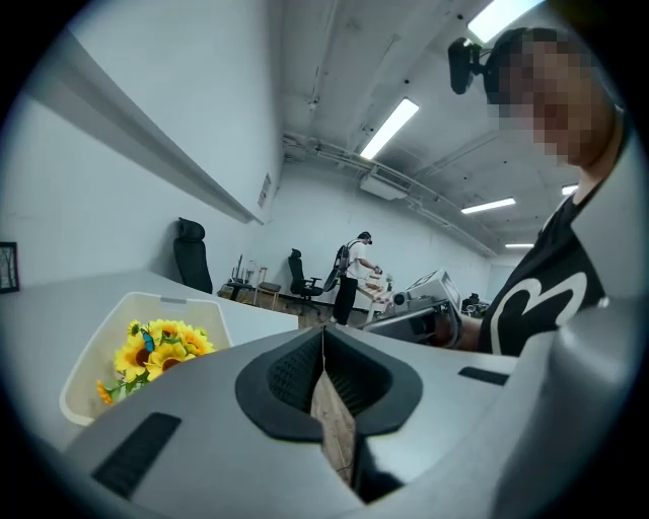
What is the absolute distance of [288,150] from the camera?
2618mm

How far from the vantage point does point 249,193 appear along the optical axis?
1.761 m

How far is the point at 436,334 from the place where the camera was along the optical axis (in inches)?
6.21

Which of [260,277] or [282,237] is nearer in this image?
[260,277]

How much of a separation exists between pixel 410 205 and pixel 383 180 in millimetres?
1009

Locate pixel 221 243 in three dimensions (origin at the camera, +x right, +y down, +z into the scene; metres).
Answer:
(-1.193, -0.147, 1.622)

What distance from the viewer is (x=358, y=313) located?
3.196 meters

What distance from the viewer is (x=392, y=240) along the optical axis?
11.637 feet

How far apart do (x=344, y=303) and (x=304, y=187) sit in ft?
8.087

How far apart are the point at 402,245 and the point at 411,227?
577 millimetres

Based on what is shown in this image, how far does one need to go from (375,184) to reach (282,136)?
6.521 ft

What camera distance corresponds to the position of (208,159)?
80.3 centimetres

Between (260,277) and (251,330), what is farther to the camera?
(260,277)

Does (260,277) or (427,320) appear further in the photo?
(260,277)

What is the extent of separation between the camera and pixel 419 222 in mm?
3692

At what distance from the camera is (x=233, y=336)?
44.1 cm

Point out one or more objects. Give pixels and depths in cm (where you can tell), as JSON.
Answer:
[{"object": "flowers", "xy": [152, 349]}, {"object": "person", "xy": [349, 273], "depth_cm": 232.6}]

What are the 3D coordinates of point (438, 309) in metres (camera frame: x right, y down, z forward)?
(0.154, 0.071, 0.168)
